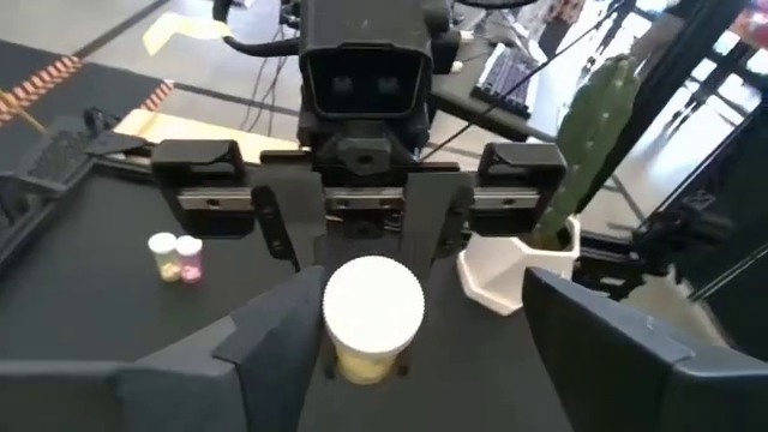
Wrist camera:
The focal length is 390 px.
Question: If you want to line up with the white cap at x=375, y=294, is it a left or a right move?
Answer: left

